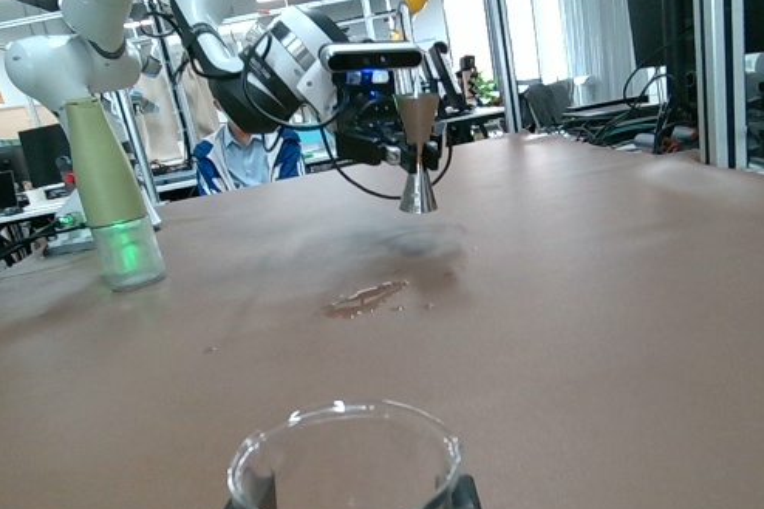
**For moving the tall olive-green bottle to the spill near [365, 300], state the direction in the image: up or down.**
down

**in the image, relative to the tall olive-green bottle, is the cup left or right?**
right

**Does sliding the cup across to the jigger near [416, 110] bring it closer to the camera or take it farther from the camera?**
farther

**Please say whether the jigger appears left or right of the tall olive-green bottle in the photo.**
right

